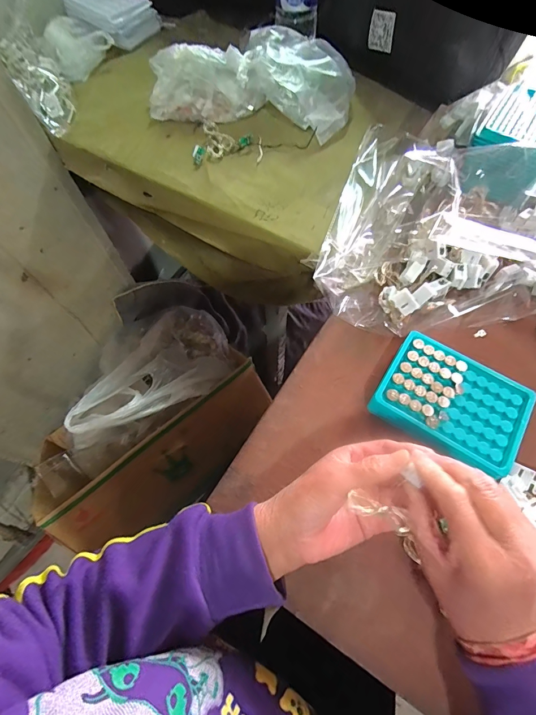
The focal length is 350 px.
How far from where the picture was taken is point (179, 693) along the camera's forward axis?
22.3 cm

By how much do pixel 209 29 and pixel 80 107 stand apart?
1.080 ft

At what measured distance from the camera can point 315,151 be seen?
1.625 ft

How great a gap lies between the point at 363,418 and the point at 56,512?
488 millimetres

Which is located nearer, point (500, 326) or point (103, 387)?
point (500, 326)

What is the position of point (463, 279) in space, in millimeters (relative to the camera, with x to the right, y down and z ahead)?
(229, -92, 411)

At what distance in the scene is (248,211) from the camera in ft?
1.468

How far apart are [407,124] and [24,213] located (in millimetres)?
602

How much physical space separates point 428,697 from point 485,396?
0.252m

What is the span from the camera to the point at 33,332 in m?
0.637

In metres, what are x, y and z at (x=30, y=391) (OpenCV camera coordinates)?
(-0.467, 0.067, 0.689)

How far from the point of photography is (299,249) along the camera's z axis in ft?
1.382

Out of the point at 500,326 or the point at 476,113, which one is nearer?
the point at 500,326

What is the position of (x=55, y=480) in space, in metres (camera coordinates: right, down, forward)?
(-0.372, 0.215, 0.613)

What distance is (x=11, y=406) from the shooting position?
667 millimetres

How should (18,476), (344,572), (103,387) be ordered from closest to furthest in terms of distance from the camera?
(344,572)
(103,387)
(18,476)

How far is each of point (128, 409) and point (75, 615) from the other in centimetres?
24.6

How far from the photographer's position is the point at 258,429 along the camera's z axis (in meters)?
0.359

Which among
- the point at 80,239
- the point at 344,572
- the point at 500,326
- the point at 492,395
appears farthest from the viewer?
the point at 80,239

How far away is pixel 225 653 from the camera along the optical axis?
0.948ft

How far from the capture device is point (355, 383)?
38.3cm

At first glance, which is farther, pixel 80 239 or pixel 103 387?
pixel 80 239

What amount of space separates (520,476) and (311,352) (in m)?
0.230
